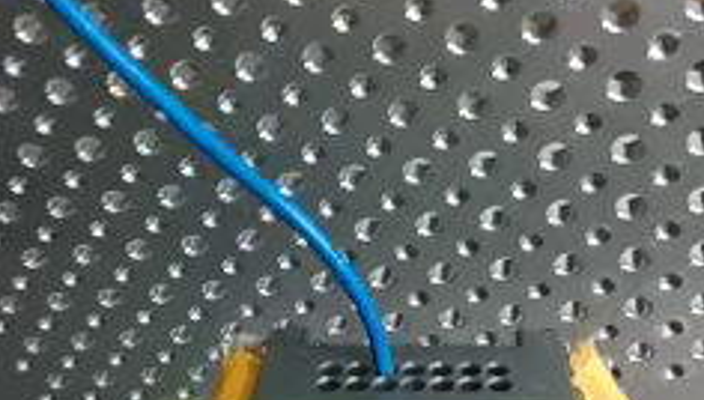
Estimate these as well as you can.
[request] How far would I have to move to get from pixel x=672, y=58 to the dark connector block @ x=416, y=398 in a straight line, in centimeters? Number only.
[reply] 15.3
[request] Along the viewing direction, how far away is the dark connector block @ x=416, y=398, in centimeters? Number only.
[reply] 11.3
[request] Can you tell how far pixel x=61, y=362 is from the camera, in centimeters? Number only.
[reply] 34.9
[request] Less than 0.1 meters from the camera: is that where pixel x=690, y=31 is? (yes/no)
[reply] No
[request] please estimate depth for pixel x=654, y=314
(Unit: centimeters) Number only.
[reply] 28.3
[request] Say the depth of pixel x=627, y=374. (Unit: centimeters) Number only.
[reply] 30.1
